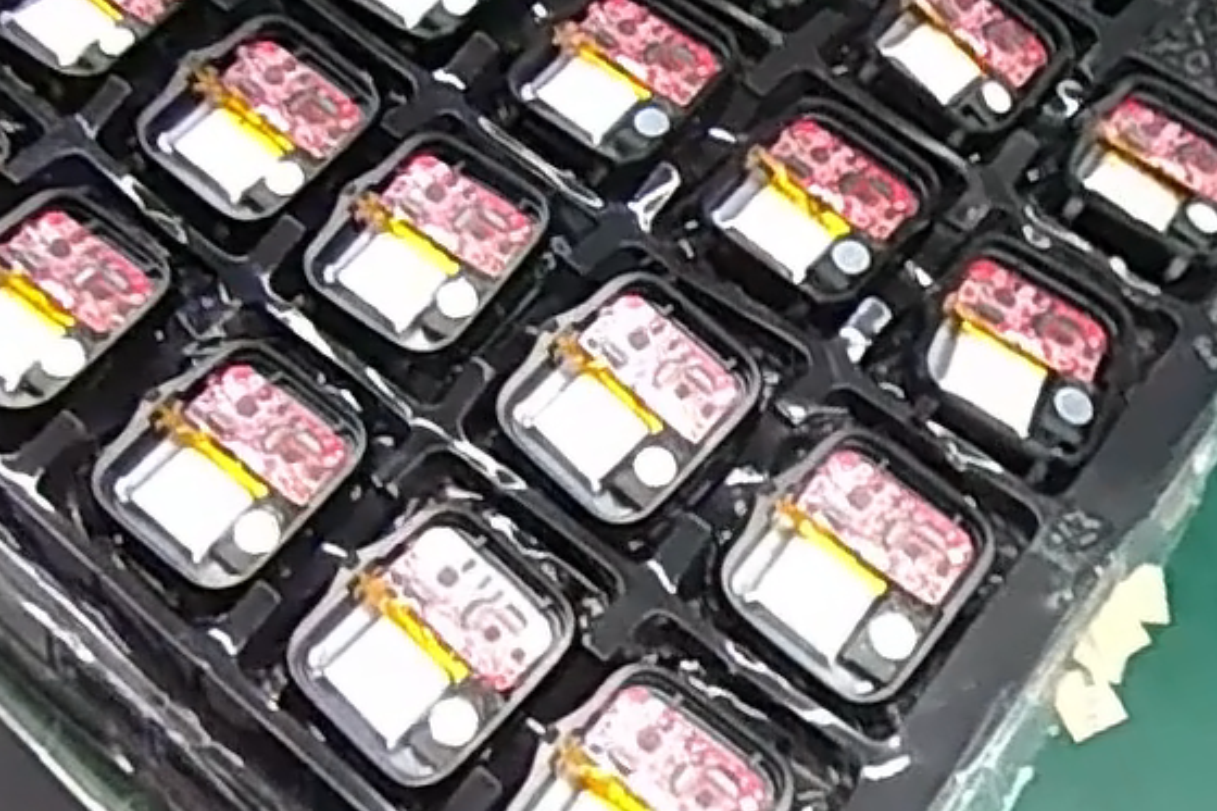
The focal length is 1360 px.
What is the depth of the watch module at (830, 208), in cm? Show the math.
Endpoints: (745, 152), (891, 253)
Actual size ≈ 3.6 cm
Apparent size = √((891 - 745)² + (253 - 152)²) = 178 px
Depth = focal length · actual size / apparent size = 1360 · 3.6 / 178 = 27.5 cm
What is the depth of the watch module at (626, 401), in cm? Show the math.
Endpoints: (696, 308), (543, 474)
Actual size ≈ 4.2 cm
Apparent size = √((696 - 543)² + (474 - 308)²) = 226 px
Depth = focal length · actual size / apparent size = 1360 · 4.2 / 226 = 25.3 cm
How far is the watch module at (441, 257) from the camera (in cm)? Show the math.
Endpoints: (490, 160), (355, 320)
Actual size ≈ 4.1 cm
Apparent size = √((490 - 355)² + (320 - 160)²) = 209 px
Depth = focal length · actual size / apparent size = 1360 · 4.1 / 209 = 26.7 cm
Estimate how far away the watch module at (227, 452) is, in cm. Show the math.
Endpoints: (299, 374), (142, 545)
Actual size ≈ 4.2 cm
Apparent size = √((299 - 142)² + (545 - 374)²) = 232 px
Depth = focal length · actual size / apparent size = 1360 · 4.2 / 232 = 24.6 cm
